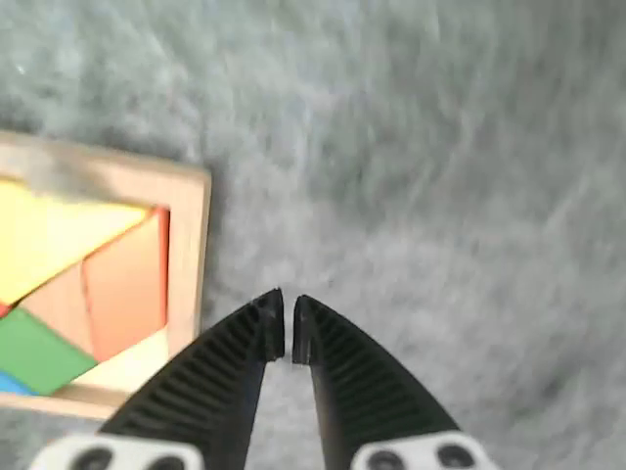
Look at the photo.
Query: Roughly how far is point (389, 332) from point (595, 435) in the actual scene?
[a] 5.6 centimetres [b] 11.1 centimetres
Result: [b]
Query: What's the camera depth reading for point (249, 25)?
[a] 22.6 centimetres [b] 11.2 centimetres
Result: [b]
Query: How far is point (272, 146) to point (558, 279)?
[a] 20.9 centimetres [b] 29.5 centimetres [c] 10.6 centimetres [d] 14.9 centimetres
Result: [c]
Query: Need depth of point (389, 332) from the camera.
[a] 26.6 centimetres [b] 16.6 centimetres
Result: [b]
Query: If you stretched a string from point (412, 226) straight to point (34, 254), how long would it be?
[a] 31.8 centimetres [b] 19.5 centimetres [c] 11.9 centimetres
Result: [c]
Query: What's the camera's distance to point (272, 146)?
[a] 27.3 centimetres [b] 12.8 centimetres [c] 18.7 centimetres [d] 39.8 centimetres
Result: [b]
Query: hey which is further back, point (412, 226) or point (595, 435)
[a] point (412, 226) [b] point (595, 435)
Result: [b]
Query: Where along the depth axis is point (34, 254), counting from the camera?
[a] 13.9 centimetres [b] 26.0 centimetres
Result: [a]
